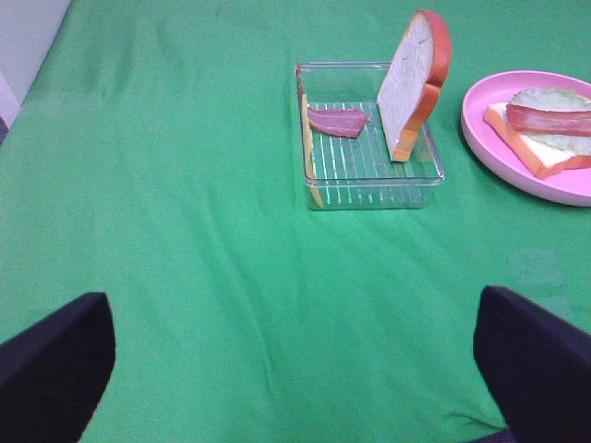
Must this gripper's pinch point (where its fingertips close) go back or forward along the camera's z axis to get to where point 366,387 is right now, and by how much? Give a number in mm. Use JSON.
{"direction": "forward", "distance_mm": 226}

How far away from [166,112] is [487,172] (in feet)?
1.23

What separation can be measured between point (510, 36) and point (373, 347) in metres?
0.55

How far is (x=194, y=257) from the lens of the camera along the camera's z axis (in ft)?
1.37

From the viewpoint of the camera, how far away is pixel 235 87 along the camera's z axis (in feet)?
1.92

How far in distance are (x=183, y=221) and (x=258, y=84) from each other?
0.23m

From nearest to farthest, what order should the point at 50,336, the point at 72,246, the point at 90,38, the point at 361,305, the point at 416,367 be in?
the point at 50,336 < the point at 416,367 < the point at 361,305 < the point at 72,246 < the point at 90,38

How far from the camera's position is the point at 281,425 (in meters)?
0.33

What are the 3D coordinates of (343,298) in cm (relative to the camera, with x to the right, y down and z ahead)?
(4.3, 8.4, 39.5)

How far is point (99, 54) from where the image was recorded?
0.62m

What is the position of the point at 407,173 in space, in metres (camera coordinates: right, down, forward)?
(0.123, -0.031, 0.493)

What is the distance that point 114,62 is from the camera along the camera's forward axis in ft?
2.00

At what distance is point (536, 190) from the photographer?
1.507 ft

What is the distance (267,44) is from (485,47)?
0.31 metres

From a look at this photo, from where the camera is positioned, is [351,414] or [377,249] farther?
[377,249]

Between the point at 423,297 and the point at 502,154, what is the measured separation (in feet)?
0.70

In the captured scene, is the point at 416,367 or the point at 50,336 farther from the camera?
the point at 416,367

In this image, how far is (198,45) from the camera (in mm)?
642

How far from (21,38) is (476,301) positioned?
1.919 feet

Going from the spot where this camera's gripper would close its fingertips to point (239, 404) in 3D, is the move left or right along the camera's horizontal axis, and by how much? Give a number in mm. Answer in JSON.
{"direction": "left", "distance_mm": 40}

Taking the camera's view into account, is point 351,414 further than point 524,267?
No

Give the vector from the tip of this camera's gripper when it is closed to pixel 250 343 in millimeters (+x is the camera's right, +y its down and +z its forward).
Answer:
(-34, 82, 245)

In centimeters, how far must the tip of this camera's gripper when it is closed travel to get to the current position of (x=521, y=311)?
5.4

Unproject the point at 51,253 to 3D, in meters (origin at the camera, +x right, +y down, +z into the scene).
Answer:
(-0.218, 0.047, 0.414)

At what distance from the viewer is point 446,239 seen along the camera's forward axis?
1.441 ft

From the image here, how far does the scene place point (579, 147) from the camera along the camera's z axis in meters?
0.49

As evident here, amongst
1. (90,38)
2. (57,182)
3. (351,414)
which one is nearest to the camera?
(351,414)
